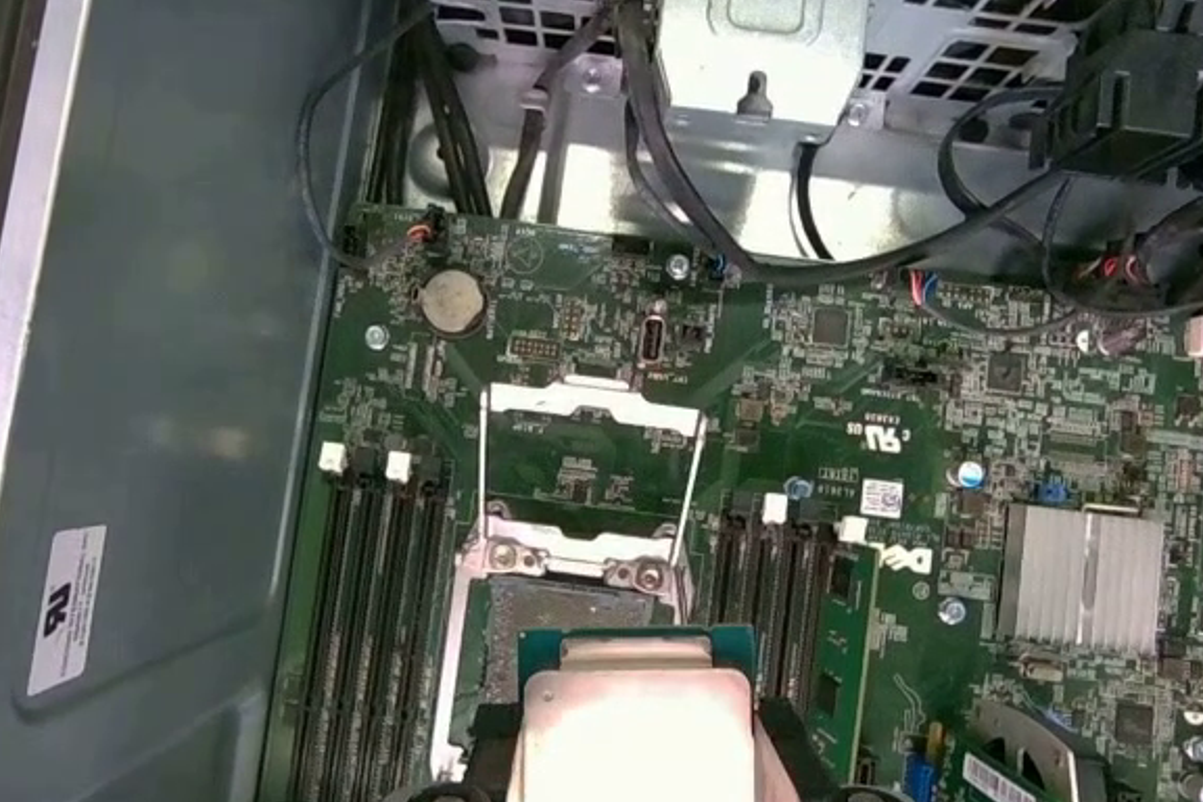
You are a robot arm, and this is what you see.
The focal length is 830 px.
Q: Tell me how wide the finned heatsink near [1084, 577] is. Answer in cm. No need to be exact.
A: 5 cm
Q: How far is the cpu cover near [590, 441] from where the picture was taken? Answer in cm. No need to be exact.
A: 27 cm
